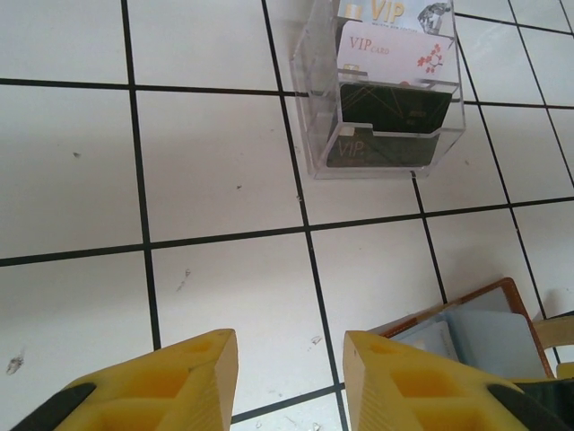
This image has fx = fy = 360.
Question: Check which of the white tiled tabletop at (x=215, y=171) and point (x=552, y=70) is farther from the camera.
Answer: point (x=552, y=70)

Question: Check which of point (x=216, y=200) and the card holder at (x=466, y=328) is farther from the camera.
Answer: the card holder at (x=466, y=328)

Question: Check which of point (x=386, y=375) and the credit cards at (x=392, y=52) is farther from the camera.
Answer: the credit cards at (x=392, y=52)

Question: So how far away from us is point (x=324, y=252) in this picture? Answer in cm.
Answer: approx. 23.6 centimeters

Question: How far is point (x=82, y=73) from where the picture was taken? Answer in cm.
Answer: approx. 20.9 centimeters

Question: Could you estimate how far point (x=346, y=233) is from the camera? Answer in cm.
Answer: approx. 24.5 centimeters

Question: What's the depth of point (x=179, y=74) in this frame? Answer in cm.
Answer: approx. 23.1 centimeters

